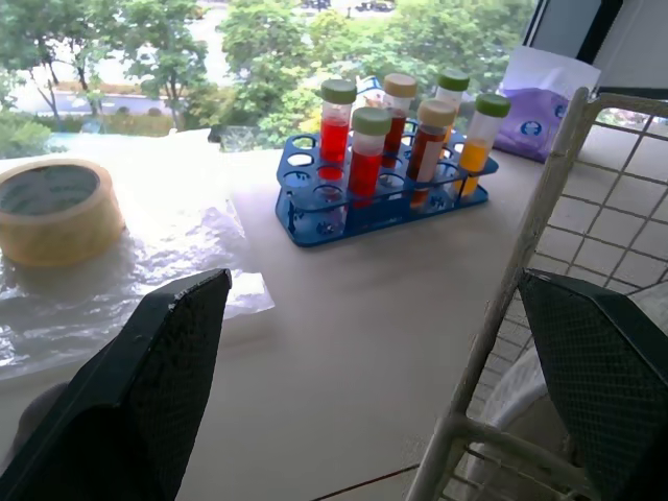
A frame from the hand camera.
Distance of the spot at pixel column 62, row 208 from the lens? 13.2 in
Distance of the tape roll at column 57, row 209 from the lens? 13.2 in
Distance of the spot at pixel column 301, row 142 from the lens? 18.8 in
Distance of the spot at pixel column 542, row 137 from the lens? 21.9 in
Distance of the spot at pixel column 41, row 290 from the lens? 12.4 in
